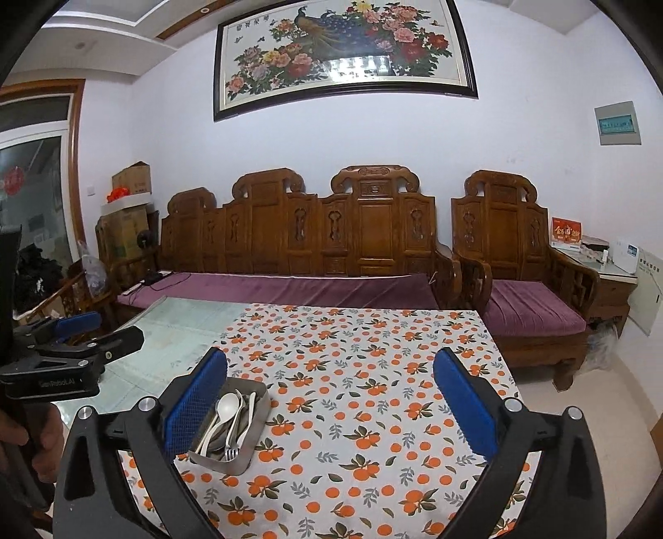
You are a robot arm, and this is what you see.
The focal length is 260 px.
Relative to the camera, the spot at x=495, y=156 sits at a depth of 119.3 cm.
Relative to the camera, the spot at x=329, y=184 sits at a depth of 150.5 cm.
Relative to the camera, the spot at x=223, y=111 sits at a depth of 145.7 cm.
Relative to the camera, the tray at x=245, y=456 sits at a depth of 34.4 cm.
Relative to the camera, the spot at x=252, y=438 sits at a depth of 38.7 cm.
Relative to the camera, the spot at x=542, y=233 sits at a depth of 117.4 cm.
